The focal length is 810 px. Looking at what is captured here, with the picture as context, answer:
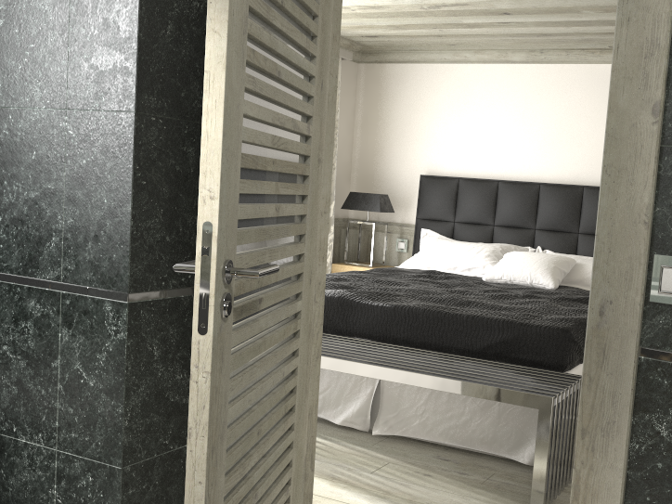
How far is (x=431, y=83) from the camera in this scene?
7780mm

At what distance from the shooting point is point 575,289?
617cm

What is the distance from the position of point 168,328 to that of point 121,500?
22.0 inches

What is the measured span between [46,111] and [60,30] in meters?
0.26

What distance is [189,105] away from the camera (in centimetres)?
272

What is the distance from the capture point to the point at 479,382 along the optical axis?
391cm

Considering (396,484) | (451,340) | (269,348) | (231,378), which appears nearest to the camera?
(231,378)

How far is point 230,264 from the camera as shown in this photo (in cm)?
203

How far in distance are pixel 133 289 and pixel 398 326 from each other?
2423 mm

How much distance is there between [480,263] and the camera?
22.5 ft

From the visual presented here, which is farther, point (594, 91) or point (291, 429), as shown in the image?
point (594, 91)

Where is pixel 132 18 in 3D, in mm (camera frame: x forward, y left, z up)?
(2519, 597, 694)

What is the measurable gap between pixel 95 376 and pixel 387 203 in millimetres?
5295

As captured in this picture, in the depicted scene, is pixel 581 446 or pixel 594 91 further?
pixel 594 91

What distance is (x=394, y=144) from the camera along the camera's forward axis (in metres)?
8.01

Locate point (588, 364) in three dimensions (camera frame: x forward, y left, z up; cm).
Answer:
(223, -71, -32)

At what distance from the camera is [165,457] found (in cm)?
278

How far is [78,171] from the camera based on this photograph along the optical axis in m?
2.66

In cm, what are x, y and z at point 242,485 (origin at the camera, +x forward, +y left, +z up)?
(231, 26, -66)

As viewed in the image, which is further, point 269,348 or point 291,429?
point 291,429

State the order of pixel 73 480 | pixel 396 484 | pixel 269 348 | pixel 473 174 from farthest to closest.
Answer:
1. pixel 473 174
2. pixel 396 484
3. pixel 73 480
4. pixel 269 348

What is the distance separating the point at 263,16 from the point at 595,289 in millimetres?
1159

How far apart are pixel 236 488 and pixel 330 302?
2765 millimetres
